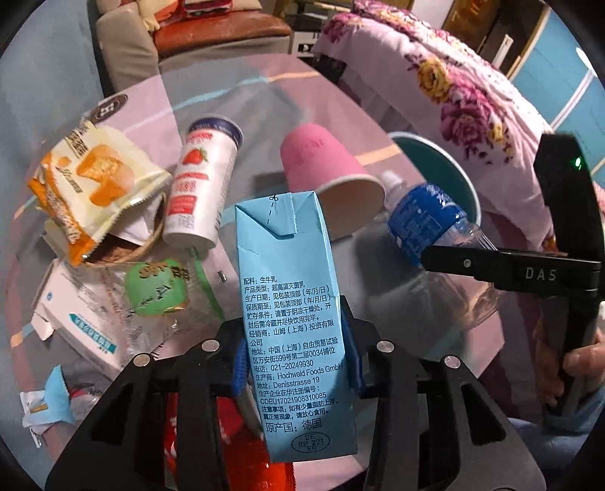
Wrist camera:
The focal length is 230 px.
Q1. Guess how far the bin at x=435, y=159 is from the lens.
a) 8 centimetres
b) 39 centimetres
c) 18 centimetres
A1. b

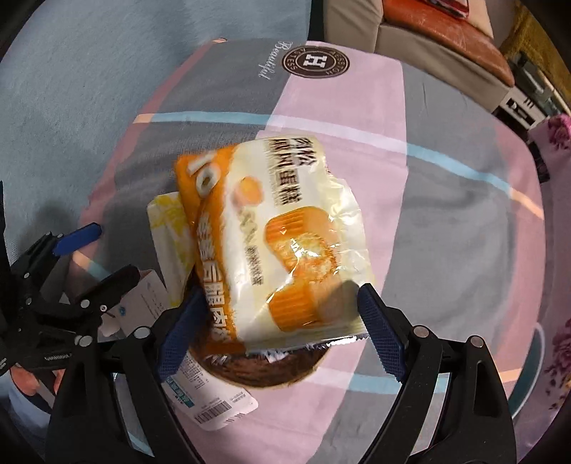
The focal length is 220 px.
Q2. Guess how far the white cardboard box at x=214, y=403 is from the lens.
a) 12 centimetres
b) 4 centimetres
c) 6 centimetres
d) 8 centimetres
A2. a

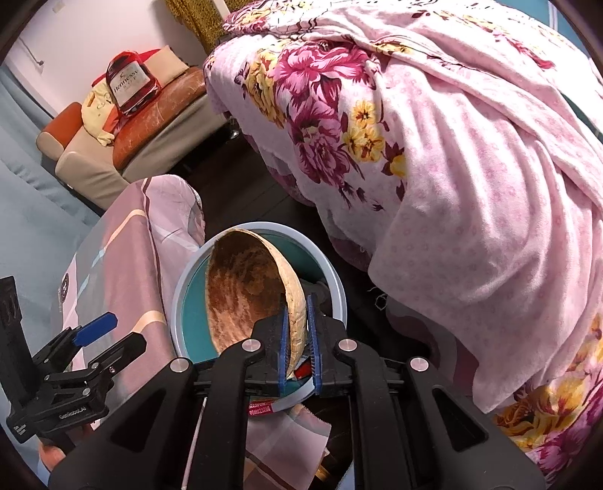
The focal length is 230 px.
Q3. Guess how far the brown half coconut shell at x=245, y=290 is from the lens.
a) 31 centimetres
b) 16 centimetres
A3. b

